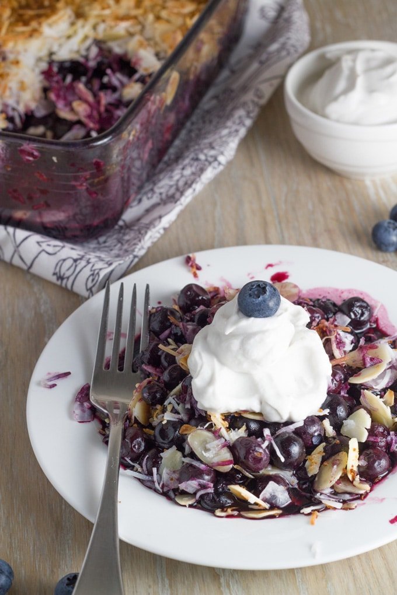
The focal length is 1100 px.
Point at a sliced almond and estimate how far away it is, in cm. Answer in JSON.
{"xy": [209, 451], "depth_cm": 39.8}
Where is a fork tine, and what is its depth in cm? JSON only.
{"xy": [101, 334], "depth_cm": 44.8}
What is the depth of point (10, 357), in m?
0.499
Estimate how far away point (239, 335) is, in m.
0.407
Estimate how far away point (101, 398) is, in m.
0.423
